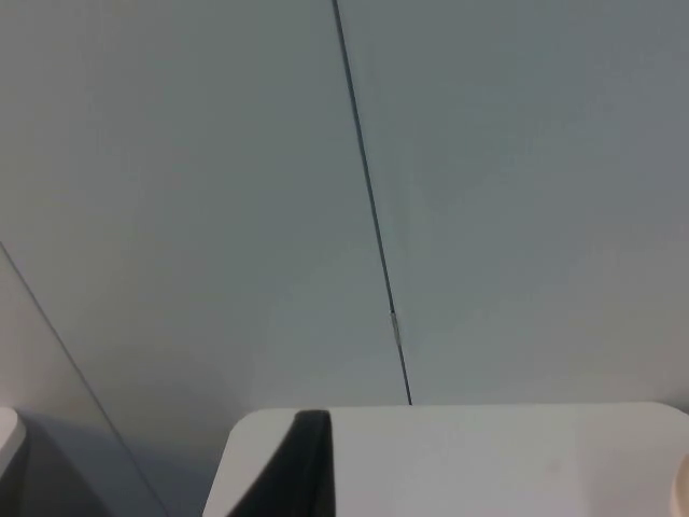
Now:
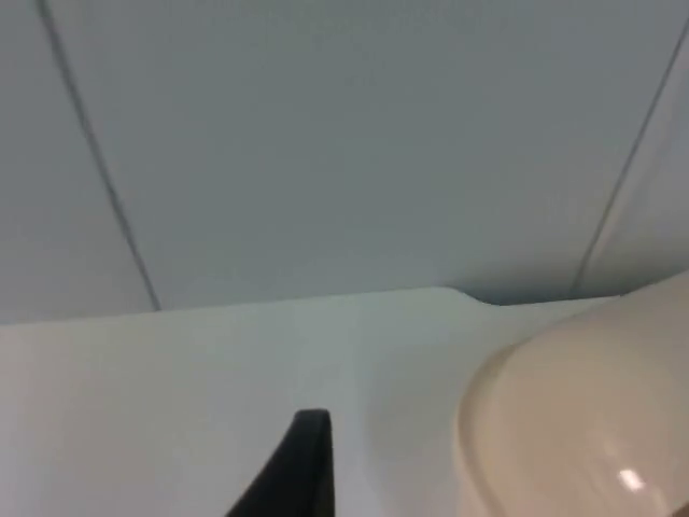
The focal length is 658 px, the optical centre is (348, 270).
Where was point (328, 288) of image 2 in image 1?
[552, 401]
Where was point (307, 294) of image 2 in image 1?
[533, 405]
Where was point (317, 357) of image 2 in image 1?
[543, 456]
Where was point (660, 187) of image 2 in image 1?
out of view
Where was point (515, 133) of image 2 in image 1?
out of view
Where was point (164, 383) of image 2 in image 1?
[417, 465]
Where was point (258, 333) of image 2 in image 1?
[492, 433]
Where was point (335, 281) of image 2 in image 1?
[558, 395]
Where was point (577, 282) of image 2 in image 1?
out of view
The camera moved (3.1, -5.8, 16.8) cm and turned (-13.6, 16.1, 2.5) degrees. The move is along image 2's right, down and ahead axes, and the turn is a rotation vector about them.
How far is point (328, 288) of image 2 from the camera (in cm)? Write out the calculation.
Match in image 1: (552, 401)
Lens distortion: small
Corrected for the turn = (552, 401) rotated by (13.6, -16.1, -2.5) degrees = (360, 235)
Shift in y = 235 - 288 = -53 px
Pixels from centre = 235 - 270 = -35 px
Depth = (focal length * move down - pixels from centre * move ahead) / shift = (658 * (-5.8) - (-35) * 16.8) / (-53) = (-3816.4 - (-588)) / (-53) = -3228.4 / (-53) = 60.9 cm
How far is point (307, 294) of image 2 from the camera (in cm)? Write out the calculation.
Match in image 1: (533, 405)
Lens distortion: small
Corrected for the turn = (533, 405) rotated by (13.6, -16.1, -2.5) degrees = (343, 240)
Shift in y = 240 - 294 = -54 px
Pixels from centre = 240 - 270 = -30 px
Depth = (focal length * move down - pixels from centre * move ahead) / shift = (658 * (-5.8) - (-30) * 16.8) / (-54) = (-3816.4 - (-504)) / (-54) = -3312.4 / (-54) = 61.3 cm
